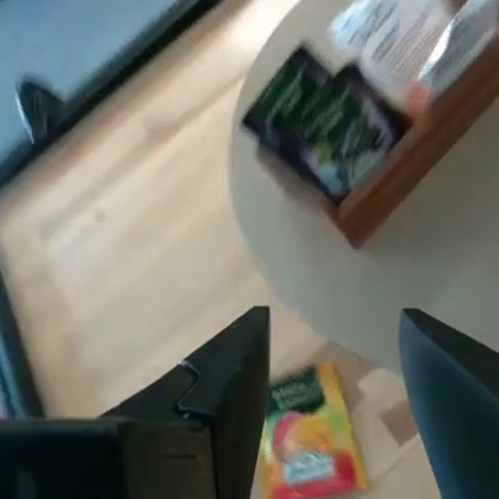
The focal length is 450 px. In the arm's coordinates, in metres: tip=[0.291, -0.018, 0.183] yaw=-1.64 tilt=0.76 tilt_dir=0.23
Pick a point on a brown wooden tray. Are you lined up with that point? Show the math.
Brown wooden tray: pixel (426, 150)
Where the gripper would land if lowered straight down: (399, 389)
Gap right in the picture ≈ 0.030 m
Gap up in the picture ≈ 0.143 m
Picture right, in the arm's axes = (cos(yaw), sin(yaw)) = (cos(-1.64), sin(-1.64)) = (-0.069, -0.998)
Picture up, in the arm's axes = (-sin(yaw), cos(yaw)) = (0.998, -0.069)
Move = gap right × picture right + gap up × picture up = 0.030 × (-0.069, -0.998) + 0.143 × (0.998, -0.069) = (0.141, -0.040) m
New position = tip + move = (0.291, -0.018) + (0.141, -0.040) = (0.432, -0.058) m
Length of the move = √(0.141² + (-0.040)²) = 0.147 m
Lined up (within 0.02 m)? 0.147 ≥ 0.02, so no
